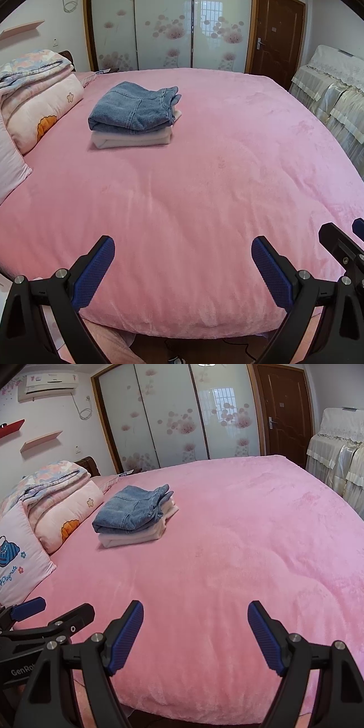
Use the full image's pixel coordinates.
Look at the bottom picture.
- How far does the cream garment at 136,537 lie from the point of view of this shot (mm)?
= 575
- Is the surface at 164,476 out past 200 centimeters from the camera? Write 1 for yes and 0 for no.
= 0
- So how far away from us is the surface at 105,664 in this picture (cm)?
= 6.0
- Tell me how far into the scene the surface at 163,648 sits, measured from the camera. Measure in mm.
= 280
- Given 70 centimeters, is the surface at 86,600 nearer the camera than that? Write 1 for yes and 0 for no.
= 1
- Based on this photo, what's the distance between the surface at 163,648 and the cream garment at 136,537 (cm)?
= 38.7
